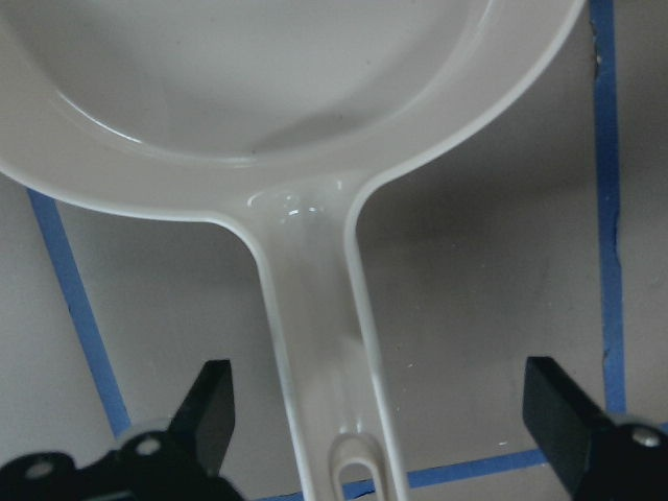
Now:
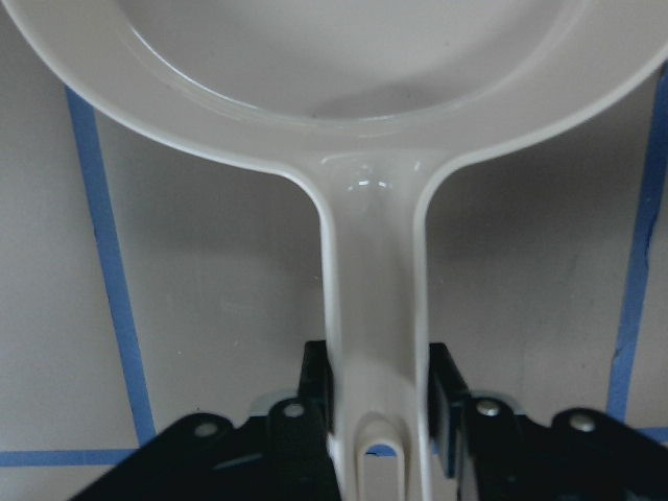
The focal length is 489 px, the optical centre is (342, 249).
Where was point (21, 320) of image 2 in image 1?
[8, 407]
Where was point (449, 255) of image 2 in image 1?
[420, 281]
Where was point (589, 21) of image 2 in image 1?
[510, 40]
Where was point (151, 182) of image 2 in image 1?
[117, 252]
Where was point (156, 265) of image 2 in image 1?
[133, 333]
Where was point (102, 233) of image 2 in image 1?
[77, 309]
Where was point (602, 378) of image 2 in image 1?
[596, 381]
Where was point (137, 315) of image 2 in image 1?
[122, 385]
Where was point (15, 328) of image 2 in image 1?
[3, 415]
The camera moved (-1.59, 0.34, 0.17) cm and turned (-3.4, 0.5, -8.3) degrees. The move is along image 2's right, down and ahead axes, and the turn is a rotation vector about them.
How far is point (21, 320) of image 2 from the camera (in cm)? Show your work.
Same point in image 1: (8, 407)
Lens distortion: small
Corrected for the turn = (8, 407) rotated by (3.4, -0.5, 8.3) degrees = (-11, 327)
Disparity in x = -11 - 21 = -32 px
Pixels from centre = -11 - 342 = -353 px
Depth = (focal length * move right - pixels from centre * move ahead) / disparity = (489 * (-1.59) - (-353) * 0.17) / (-32) = (-777.51 - (-60.01)) / (-32) = -717.5 / (-32) = 22.4 cm
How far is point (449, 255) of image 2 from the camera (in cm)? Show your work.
Same point in image 1: (420, 281)
Lens distortion: small
Corrected for the turn = (420, 281) rotated by (3.4, -0.5, 8.3) degrees = (412, 263)
Disparity in x = 412 - 449 = -37 px
Pixels from centre = 412 - 342 = 70 px
Depth = (focal length * move right - pixels from centre * move ahead) / disparity = (489 * (-1.59) - 70 * 0.17) / (-37) = (-777.51 - 11.9) / (-37) = -789.41 / (-37) = 21.3 cm
